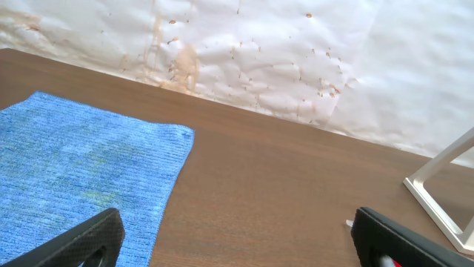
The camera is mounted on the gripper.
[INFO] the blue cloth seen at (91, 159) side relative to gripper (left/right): Left.
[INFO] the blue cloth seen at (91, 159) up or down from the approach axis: Down.
